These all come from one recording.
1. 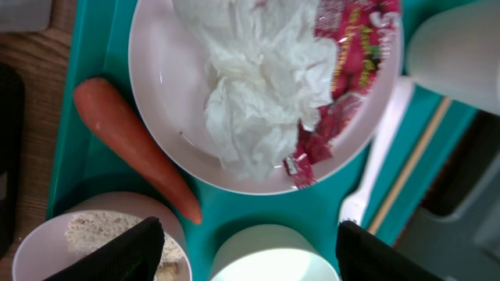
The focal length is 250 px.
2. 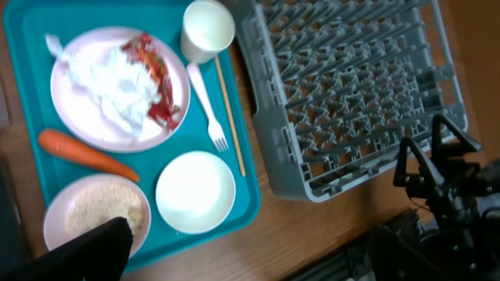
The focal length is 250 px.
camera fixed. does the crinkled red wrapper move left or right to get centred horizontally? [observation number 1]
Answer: Left
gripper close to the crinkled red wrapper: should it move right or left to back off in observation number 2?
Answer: Right
